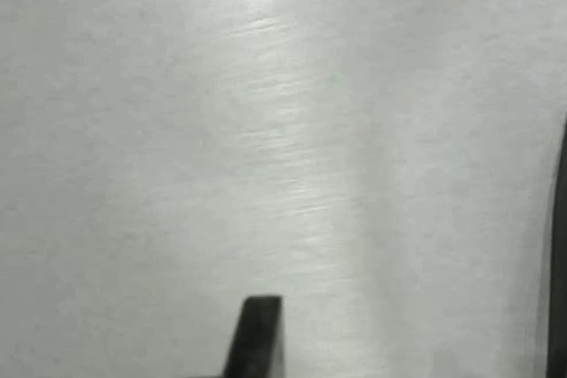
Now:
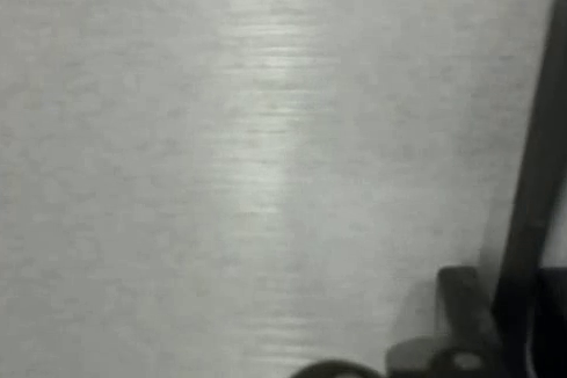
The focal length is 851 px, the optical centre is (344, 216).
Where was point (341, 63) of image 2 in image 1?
[357, 281]
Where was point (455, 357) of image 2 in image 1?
on the gripper
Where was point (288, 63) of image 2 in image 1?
[328, 284]
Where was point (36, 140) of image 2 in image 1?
[193, 342]
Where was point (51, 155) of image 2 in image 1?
[202, 349]
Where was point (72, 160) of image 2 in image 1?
[215, 351]
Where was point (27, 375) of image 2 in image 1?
out of view
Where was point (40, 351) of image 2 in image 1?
out of view
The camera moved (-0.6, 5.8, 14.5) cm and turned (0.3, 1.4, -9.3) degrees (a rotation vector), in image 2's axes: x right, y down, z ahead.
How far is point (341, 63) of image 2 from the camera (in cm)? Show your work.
Same point in image 1: (357, 281)
Lens distortion: small
With the camera's turn undone = (357, 281) rotated by (-0.3, -1.4, 9.3) degrees = (325, 285)
Shift in y = 285 - 63 = 222 px
Pixels from centre = 285 - 216 = 69 px
Depth = (focal length * move down - pixels from centre * move ahead) / shift = (851 * 5.8 - 69 * 14.5) / 222 = (4935.8 - 1000.5) / 222 = 3935.3 / 222 = 17.7 cm
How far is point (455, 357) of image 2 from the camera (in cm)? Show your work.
Same point in image 1: it moves with the camera, so can't triangulate
Depth by eye ≈ 12.9 cm
